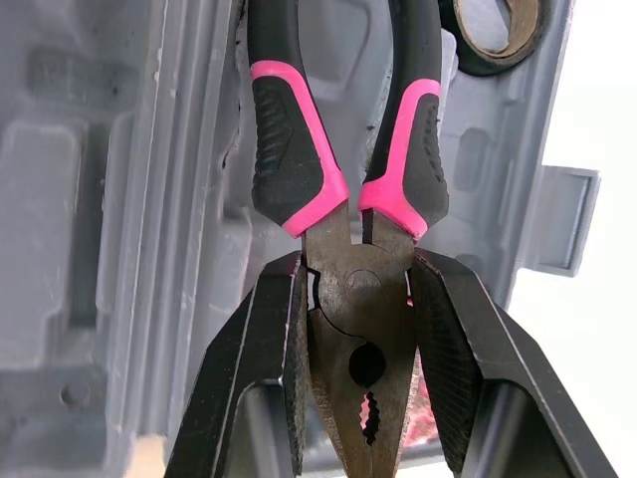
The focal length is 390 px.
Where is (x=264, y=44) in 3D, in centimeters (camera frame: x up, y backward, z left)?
(4.8, -9.2, 1.4)

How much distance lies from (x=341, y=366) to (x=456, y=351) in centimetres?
3.0

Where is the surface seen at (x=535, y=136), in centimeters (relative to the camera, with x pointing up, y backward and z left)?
(3.9, -14.0, -7.8)

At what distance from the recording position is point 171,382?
0.115 m

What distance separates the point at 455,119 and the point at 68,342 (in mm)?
144

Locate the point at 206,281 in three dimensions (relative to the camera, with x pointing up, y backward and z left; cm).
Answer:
(-1.1, -11.0, 3.2)

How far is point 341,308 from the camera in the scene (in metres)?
0.088

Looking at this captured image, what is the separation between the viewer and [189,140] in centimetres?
10.0

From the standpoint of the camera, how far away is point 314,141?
0.291 feet

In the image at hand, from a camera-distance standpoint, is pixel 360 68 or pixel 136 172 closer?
pixel 136 172

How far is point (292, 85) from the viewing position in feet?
0.296

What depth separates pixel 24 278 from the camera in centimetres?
10.2

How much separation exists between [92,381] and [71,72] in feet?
0.293

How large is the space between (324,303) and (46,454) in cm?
9.8

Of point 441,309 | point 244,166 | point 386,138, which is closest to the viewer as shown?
point 441,309

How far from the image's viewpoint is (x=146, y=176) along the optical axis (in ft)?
0.318

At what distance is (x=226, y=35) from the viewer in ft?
0.319

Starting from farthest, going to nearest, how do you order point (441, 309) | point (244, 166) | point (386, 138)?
point (244, 166), point (386, 138), point (441, 309)

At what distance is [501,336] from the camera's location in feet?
0.204

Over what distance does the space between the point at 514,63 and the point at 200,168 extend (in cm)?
11.4

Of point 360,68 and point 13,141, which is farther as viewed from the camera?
point 360,68

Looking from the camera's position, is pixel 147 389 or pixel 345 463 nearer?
pixel 345 463

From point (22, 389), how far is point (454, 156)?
157 mm
